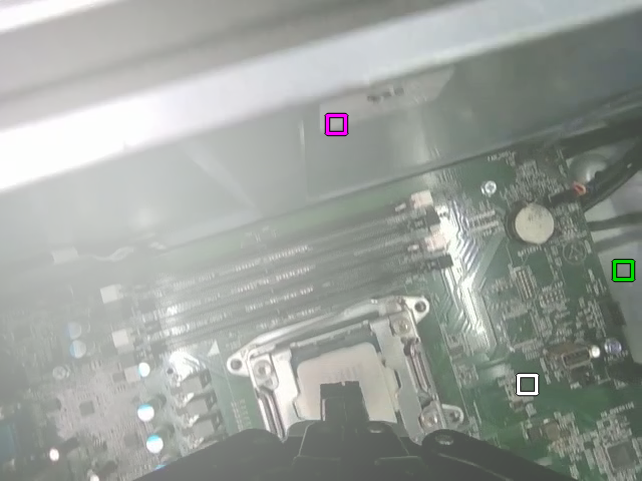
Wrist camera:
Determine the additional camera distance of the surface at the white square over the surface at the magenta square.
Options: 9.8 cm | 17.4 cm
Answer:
9.8 cm
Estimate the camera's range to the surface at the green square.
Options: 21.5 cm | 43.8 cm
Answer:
21.5 cm
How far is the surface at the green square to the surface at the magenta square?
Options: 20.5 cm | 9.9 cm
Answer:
20.5 cm
